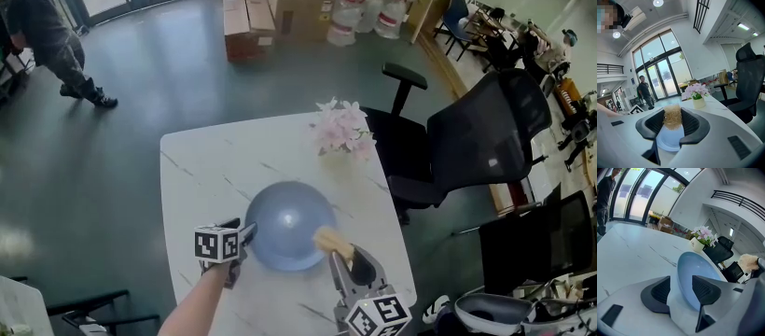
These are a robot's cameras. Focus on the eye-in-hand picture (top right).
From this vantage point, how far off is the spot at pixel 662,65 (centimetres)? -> approximately 265.7 cm
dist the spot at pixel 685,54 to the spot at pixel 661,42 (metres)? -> approximately 1.830 m
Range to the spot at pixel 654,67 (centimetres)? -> approximately 264.8 cm
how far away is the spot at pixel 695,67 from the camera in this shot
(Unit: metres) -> approximately 2.369 m
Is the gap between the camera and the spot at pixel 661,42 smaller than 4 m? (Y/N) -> Y
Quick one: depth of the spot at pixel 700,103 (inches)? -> approximately 14.5 in
